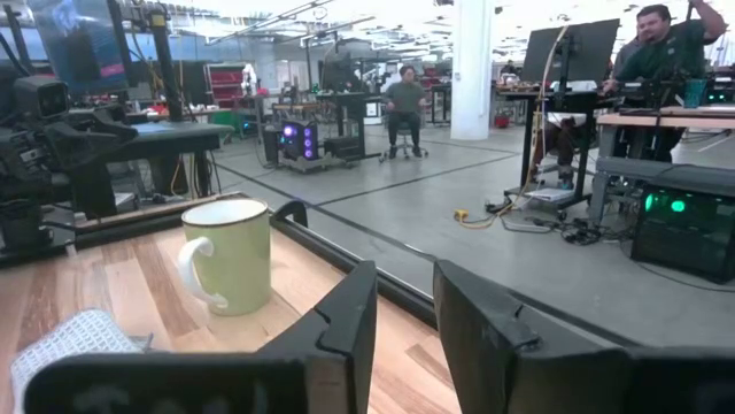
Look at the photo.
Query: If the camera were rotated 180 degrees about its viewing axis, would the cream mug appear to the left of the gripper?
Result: no
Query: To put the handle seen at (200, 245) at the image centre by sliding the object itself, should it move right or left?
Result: right
